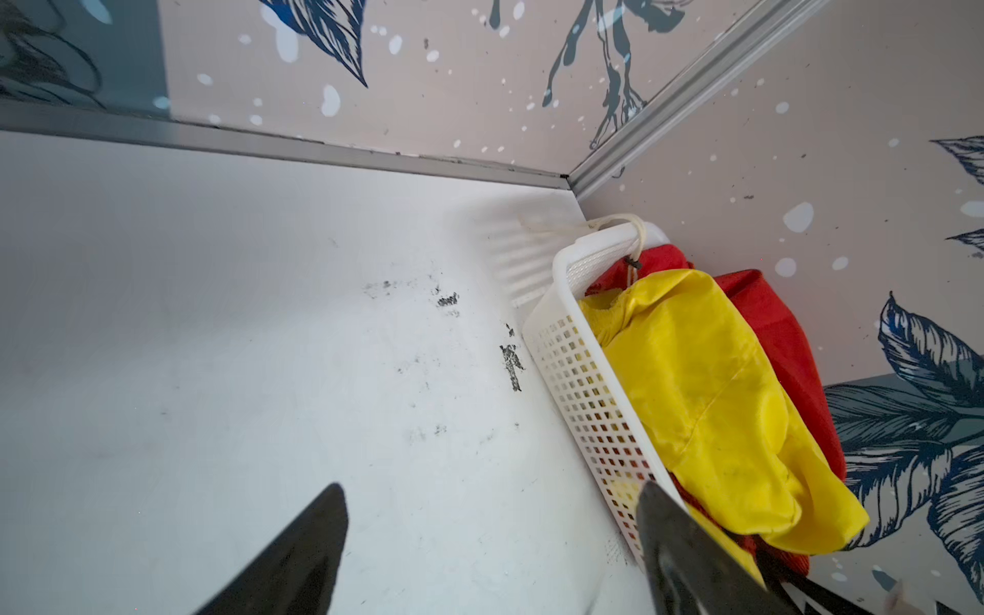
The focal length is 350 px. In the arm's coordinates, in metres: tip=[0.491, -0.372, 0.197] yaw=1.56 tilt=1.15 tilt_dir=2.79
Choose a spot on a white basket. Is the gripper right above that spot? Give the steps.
White basket: at (561, 344)
Spot straight below the gripper: (315, 522)
Gap right in the picture ≈ 0.160 m
Gap up in the picture ≈ 0.129 m
Picture right, in the arm's axes = (cos(yaw), sin(yaw)) = (cos(1.56), sin(1.56)) = (0.011, 1.000)
Picture up, in the arm's axes = (-sin(yaw), cos(yaw)) = (-1.000, 0.011)
Move = gap right × picture right + gap up × picture up = 0.160 × (0.011, 1.000) + 0.129 × (-1.000, 0.011) = (-0.127, 0.161) m
Target = tip + move = (0.491, -0.372) + (-0.127, 0.161) = (0.364, -0.211) m
Distance to move = √((-0.127)² + 0.161²) = 0.205 m
Lined up (within 0.02 m)? 0.205 ≥ 0.02, so no
